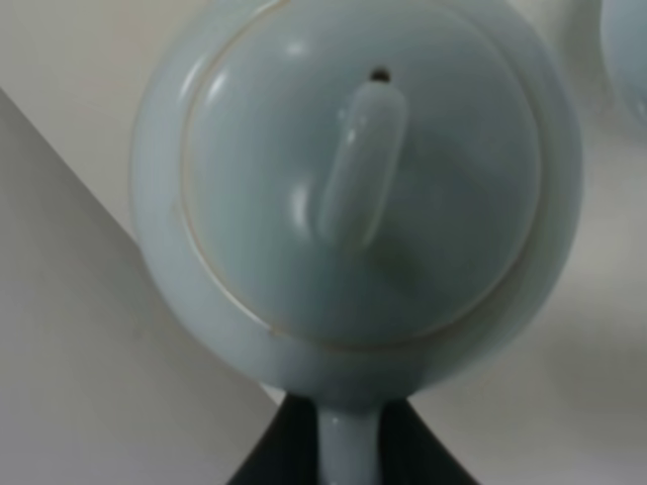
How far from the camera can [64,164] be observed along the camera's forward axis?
0.36 meters

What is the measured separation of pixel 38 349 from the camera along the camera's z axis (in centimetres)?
32.5

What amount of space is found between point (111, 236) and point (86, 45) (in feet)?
0.38

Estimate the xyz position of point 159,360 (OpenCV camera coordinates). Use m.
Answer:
(-0.092, 0.068, 0.351)

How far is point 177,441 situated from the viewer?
337mm

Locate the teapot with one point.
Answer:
(354, 193)

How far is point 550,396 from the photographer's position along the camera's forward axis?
0.725 feet

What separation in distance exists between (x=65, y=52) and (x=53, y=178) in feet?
0.30

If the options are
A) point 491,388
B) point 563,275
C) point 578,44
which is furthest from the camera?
point 491,388

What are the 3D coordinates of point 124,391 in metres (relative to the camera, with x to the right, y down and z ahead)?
(-0.107, 0.082, 0.335)

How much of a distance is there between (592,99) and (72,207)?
0.29 m

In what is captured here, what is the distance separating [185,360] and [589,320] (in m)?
0.23

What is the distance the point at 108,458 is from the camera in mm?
315

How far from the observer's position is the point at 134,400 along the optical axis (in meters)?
0.34

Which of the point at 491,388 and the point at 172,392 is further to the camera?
the point at 172,392

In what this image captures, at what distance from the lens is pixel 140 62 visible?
26.9 centimetres

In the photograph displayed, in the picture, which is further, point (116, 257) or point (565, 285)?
point (116, 257)

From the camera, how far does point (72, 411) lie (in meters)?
0.32
